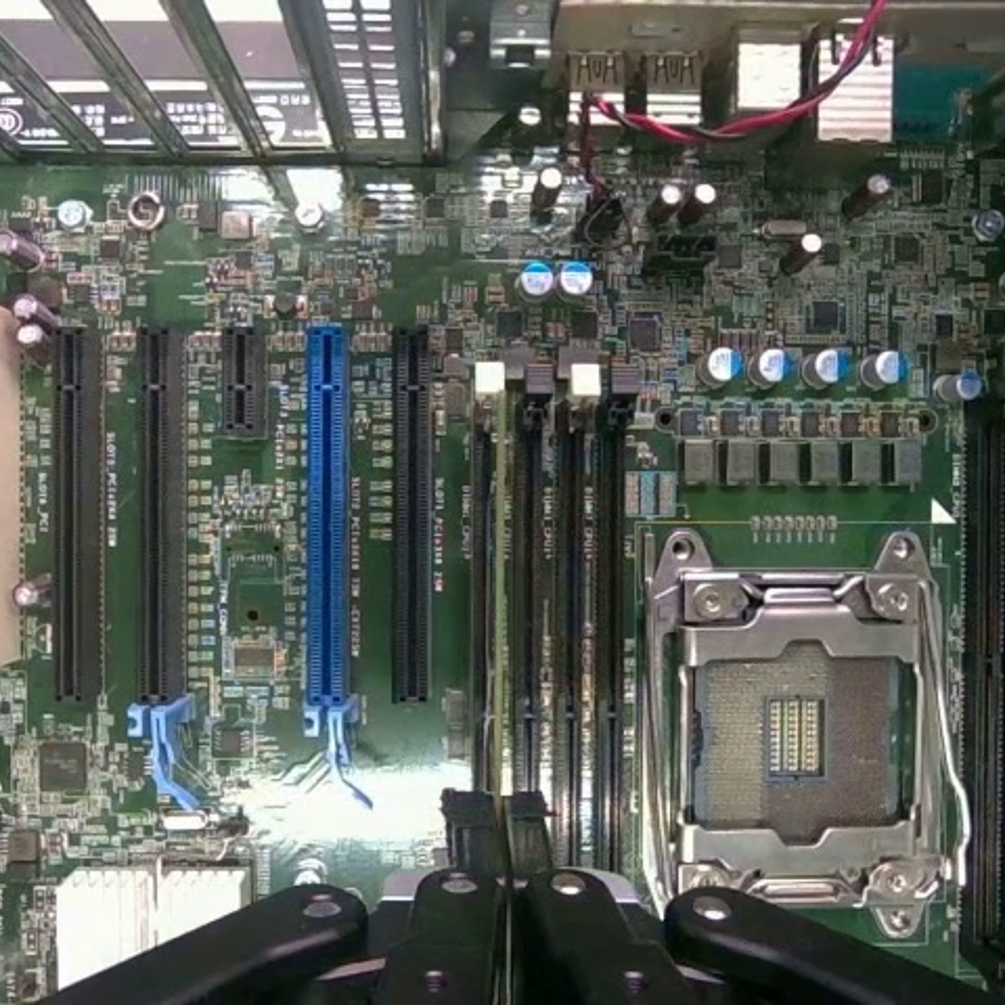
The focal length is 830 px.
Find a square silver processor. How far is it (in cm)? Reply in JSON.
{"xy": [800, 779], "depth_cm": 20.6}
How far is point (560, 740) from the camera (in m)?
0.206
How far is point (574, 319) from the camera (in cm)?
20.7
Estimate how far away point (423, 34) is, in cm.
15.1
